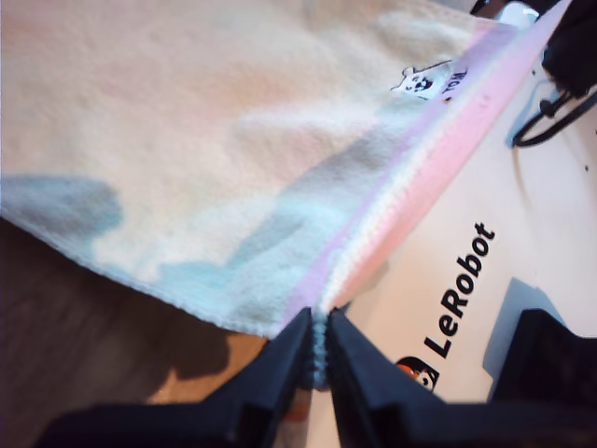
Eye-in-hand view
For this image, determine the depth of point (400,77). roughly 275 millimetres
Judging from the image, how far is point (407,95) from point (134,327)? roughly 210 millimetres
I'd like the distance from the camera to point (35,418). roughly 202 millimetres
